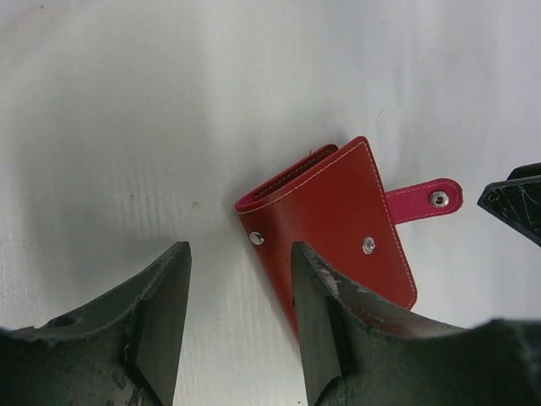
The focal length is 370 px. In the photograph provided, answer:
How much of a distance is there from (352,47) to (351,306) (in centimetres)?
17.2

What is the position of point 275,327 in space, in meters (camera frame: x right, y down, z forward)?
(0.002, 0.063, 0.184)

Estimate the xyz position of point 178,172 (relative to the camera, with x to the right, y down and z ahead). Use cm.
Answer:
(-3.9, -1.3, 15.2)

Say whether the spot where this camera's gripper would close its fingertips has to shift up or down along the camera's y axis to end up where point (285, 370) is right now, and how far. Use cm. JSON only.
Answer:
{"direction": "down", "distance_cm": 6.7}

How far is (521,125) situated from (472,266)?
13.8 centimetres

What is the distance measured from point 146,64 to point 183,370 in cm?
13.0

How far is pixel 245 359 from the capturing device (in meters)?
0.174

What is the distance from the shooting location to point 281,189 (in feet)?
0.531

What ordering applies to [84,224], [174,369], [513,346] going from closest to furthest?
[513,346] < [174,369] < [84,224]

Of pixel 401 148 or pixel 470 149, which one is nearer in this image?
pixel 401 148

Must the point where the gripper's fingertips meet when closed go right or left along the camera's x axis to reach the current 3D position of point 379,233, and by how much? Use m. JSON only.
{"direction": "right", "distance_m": 0.069}

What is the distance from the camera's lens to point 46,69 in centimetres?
12.3

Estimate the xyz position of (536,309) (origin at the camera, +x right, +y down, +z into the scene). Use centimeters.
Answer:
(24.6, 9.9, 35.4)

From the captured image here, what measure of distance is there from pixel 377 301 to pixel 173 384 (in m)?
0.068

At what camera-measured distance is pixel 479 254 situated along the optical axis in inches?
11.59

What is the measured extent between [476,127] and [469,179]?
0.041m

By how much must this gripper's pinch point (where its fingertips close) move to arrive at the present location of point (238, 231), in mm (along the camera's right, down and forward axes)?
(-2, -6, 21)

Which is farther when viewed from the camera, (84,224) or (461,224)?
(461,224)

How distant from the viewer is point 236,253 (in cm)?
17.0

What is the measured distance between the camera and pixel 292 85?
0.610 feet

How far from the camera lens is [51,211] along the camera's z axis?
0.125 meters

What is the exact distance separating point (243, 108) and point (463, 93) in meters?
0.190

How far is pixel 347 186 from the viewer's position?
0.596ft

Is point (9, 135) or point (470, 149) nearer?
point (9, 135)

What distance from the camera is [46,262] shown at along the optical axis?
0.124m

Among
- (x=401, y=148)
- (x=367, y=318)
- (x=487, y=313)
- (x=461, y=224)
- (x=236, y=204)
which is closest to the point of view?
(x=367, y=318)

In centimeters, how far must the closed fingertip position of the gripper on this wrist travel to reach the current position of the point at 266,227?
1.8
